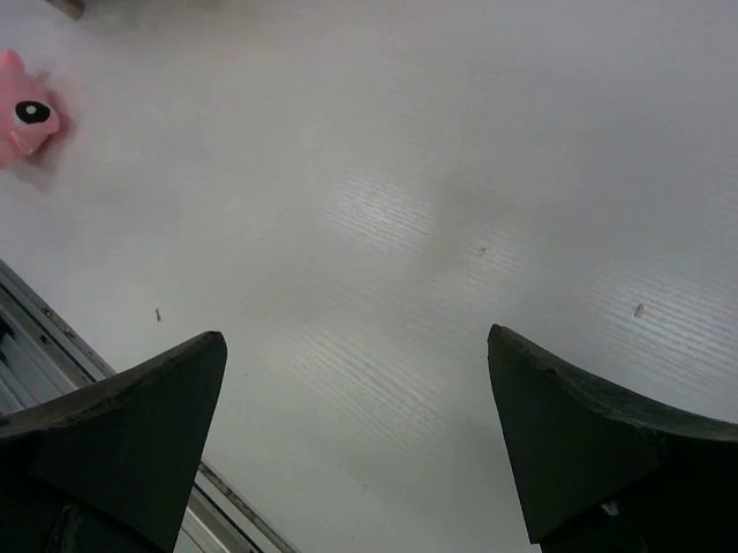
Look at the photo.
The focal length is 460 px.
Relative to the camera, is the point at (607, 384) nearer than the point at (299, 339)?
yes

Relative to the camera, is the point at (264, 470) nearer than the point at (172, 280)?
yes

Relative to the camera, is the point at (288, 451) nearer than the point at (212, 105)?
yes

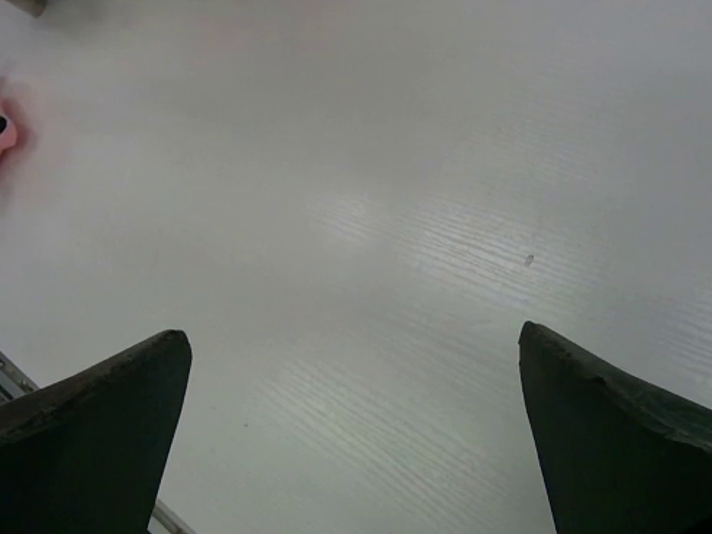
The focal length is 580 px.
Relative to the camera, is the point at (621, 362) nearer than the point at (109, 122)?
yes

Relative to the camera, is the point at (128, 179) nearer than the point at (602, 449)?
no

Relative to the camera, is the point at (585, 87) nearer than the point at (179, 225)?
yes

